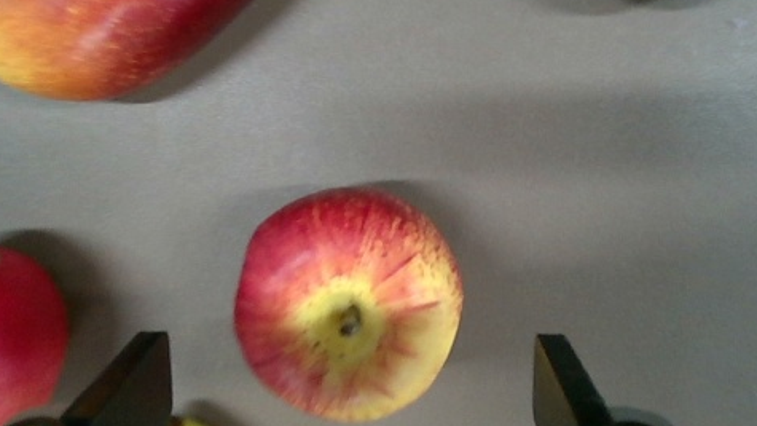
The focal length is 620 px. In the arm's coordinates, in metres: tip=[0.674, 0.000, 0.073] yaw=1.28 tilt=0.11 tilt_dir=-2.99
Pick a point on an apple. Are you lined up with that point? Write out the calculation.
Apple: pixel (349, 300)
Spot straight below the gripper: (359, 347)
Error right in the picture ≈ -0.003 m
Error up in the picture ≈ 0.014 m
Picture right, in the arm's axes = (cos(yaw), sin(yaw)) = (cos(1.28), sin(1.28)) = (0.287, 0.958)
Picture up, in the arm's axes = (-sin(yaw), cos(yaw)) = (-0.958, 0.287)
Move = error right × picture right + error up × picture up = -0.003 × (0.287, 0.958) + 0.014 × (-0.958, 0.287) = (-0.014, 0.001) m
Goal = tip + move = (0.674, 0.000) + (-0.014, 0.001) = (0.660, 0.001) m
Length of the move = √((-0.014)² + 0.001²) = 0.014 m
Lined up (within 0.02 m)? 0.014 < 0.02, so yes
